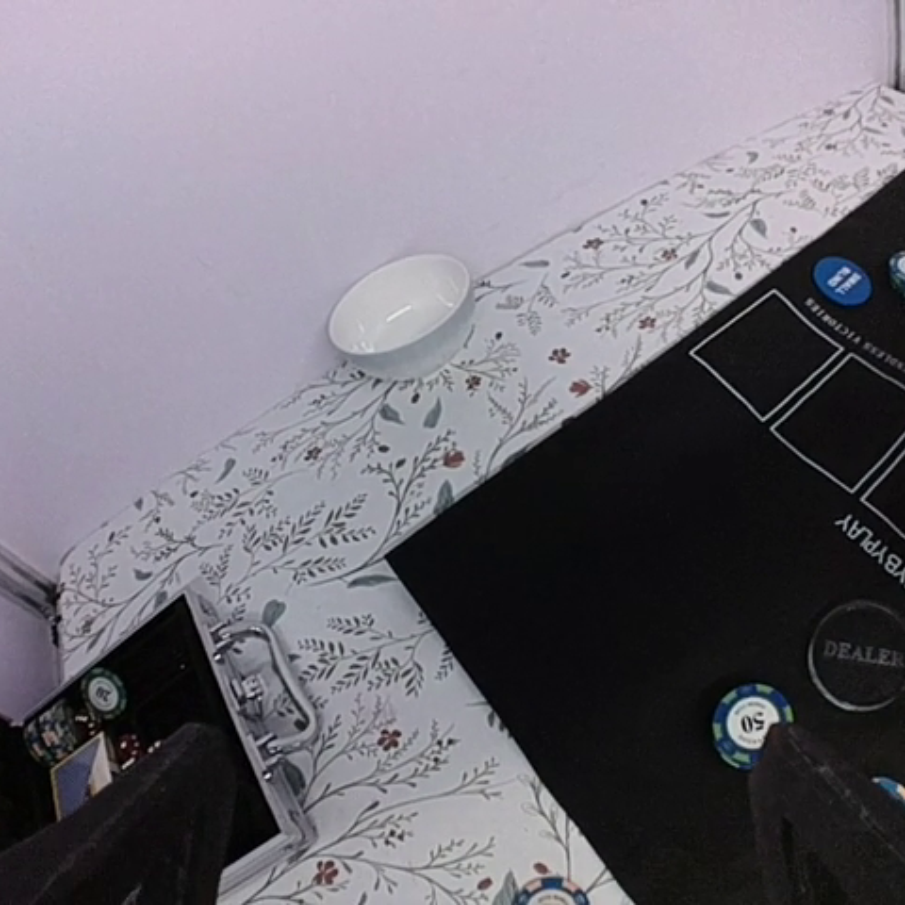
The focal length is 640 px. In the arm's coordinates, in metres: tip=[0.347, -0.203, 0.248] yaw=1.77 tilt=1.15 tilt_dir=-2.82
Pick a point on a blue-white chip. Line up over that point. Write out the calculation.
Blue-white chip: at (753, 707)
Spot straight below the gripper: (623, 844)
Offset right in the image ≈ 0.071 m
Offset up in the image ≈ 0.058 m
Image right, in the arm's axes = (cos(yaw), sin(yaw)) = (cos(1.77), sin(1.77)) = (-0.198, 0.980)
Image up, in the arm's axes = (-sin(yaw), cos(yaw)) = (-0.980, -0.198)
Move = offset right × image right + offset up × image up = 0.071 × (-0.198, 0.980) + 0.058 × (-0.980, -0.198) = (-0.071, 0.058) m
New position = tip + move = (0.347, -0.203) + (-0.071, 0.058) = (0.276, -0.145) m
Distance to move = √((-0.071)² + 0.058²) = 0.092 m
Lined up already (within 0.02 m)? 0.092 ≥ 0.02, so no
